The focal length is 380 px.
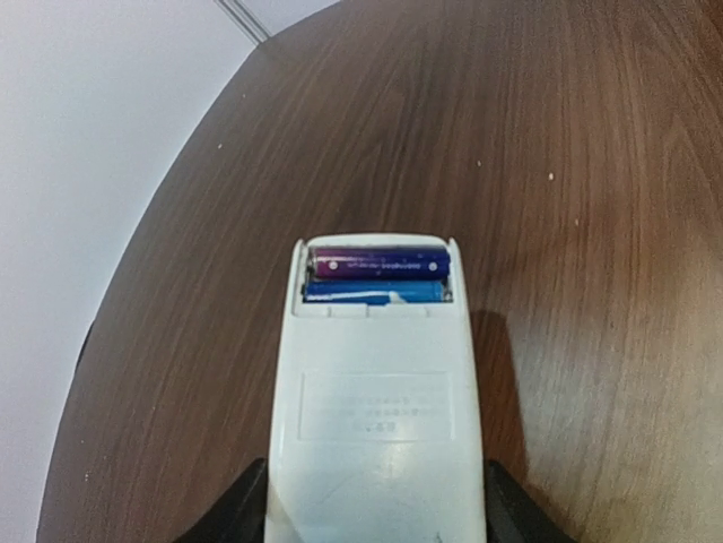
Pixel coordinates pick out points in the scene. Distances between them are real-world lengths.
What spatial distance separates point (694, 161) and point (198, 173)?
0.481m

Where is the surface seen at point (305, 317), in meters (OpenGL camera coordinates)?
(-0.018, -0.010, -0.106)

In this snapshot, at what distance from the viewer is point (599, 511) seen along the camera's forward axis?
98 millimetres

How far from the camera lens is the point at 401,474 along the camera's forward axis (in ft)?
0.265

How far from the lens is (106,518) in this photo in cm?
23.9

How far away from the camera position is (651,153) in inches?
5.57

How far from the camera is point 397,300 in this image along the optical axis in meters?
0.110

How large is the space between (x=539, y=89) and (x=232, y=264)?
0.249 m

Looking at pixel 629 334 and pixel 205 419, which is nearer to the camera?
pixel 629 334

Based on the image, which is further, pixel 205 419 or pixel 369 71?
pixel 369 71

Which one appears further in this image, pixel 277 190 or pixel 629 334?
pixel 277 190

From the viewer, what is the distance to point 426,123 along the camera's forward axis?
0.235 meters

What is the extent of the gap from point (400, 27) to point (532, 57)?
0.182 m

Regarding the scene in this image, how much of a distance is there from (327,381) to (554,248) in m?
0.115

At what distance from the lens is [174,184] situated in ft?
1.530

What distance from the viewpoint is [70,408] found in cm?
37.9

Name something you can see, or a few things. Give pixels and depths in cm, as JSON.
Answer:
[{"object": "remote control", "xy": [379, 419], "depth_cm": 8.8}]

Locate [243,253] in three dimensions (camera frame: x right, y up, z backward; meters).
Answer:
(-0.097, 0.022, -0.279)
